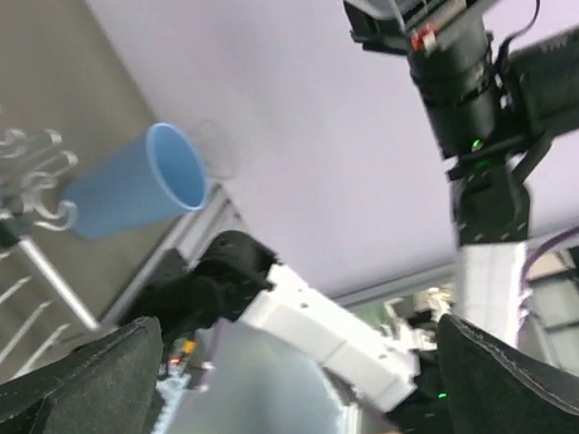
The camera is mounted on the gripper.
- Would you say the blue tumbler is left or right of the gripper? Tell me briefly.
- Confirmed: left.
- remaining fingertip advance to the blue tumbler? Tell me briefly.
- Estimated 25.1 cm.
